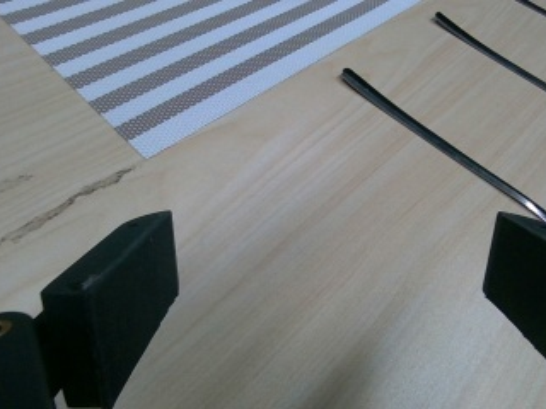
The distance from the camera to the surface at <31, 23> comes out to 22.0 cm.
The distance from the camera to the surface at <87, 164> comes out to 17.0 cm.
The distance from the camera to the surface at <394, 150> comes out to 18.7 cm.
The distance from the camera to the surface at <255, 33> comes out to 23.2 cm.
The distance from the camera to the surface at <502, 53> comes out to 24.3 cm.
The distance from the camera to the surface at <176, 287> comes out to 9.6 cm.
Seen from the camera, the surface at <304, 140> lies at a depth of 18.6 cm.
